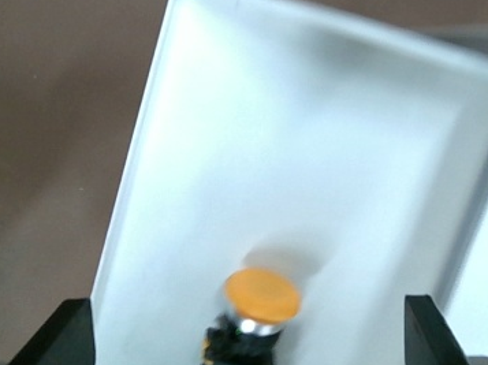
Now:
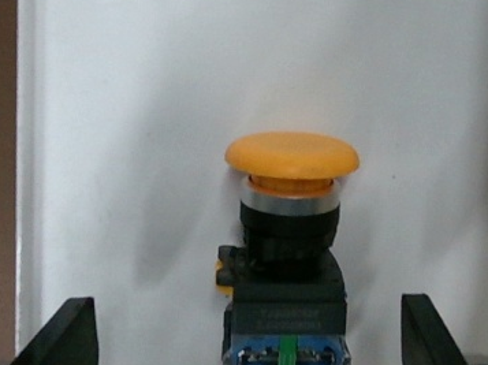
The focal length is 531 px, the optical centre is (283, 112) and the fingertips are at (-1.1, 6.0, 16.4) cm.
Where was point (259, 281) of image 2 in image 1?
[227, 363]
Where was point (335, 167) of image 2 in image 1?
[284, 315]
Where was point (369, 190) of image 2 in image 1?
[300, 318]
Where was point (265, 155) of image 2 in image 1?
[248, 296]
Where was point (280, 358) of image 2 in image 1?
out of view
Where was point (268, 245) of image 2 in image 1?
[236, 345]
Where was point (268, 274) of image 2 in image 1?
[233, 360]
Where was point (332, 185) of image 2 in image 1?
[281, 322]
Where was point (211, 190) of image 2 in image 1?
[210, 291]
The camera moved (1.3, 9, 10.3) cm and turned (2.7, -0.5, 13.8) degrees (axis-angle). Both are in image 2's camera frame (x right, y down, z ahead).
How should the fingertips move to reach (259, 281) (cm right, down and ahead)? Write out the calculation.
Same point in image 1: (227, 363)
Lens distortion: small
Without the rotation = (227, 363) rotated by (-2.7, 0.5, -13.8) degrees = (296, 400)
Shift in y = 400 - 281 = 119 px
Pixels from centre = 400 - 112 = 288 px
Depth = (focal length * move down - pixels from centre * move ahead) / shift = (531 * 9 - 288 * 10.3) / 119 = (4779 - 2966.4) / 119 = 1812.6 / 119 = 15.2 cm
Right of the camera = (x - centre x) * depth / focal length = (259 - 283) * 15.2 / 531 = -0.7 cm
Down from the camera = (y - centre y) * depth / focal length = (281 - 112) * 15.2 / 531 = 4.8 cm
Offset = (right, down, depth) - fingertips = (-0.7, 4.8, 15.2) - (-1.1, 6.0, 16.4) = (0.4, -1.2, -1.2) cm
Between the fingers? maybe
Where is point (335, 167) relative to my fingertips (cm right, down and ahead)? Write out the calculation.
Same point in image 1: (284, 315)
Lens distortion: small
Without the rotation = (284, 315) rotated by (-2.7, 0.5, -13.8) degrees = (341, 337)
Shift in y = 337 - 167 = 170 px
Pixels from centre = 337 - 112 = 225 px
Depth = (focal length * move down - pixels from centre * move ahead) / shift = (531 * 9 - 225 * 10.3) / 170 = (4779 - 2317.5) / 170 = 2461.5 / 170 = 14.5 cm
Right of the camera = (x - centre x) * depth / focal length = (335 - 283) * 14.5 / 531 = 1.4 cm
Down from the camera = (y - centre y) * depth / focal length = (167 - 112) * 14.5 / 531 = 1.5 cm
Offset = (right, down, depth) - fingertips = (1.4, 1.5, 14.5) - (-1.1, 6.0, 16.4) = (2.5, -4.5, -1.9) cm
Between the fingers? no
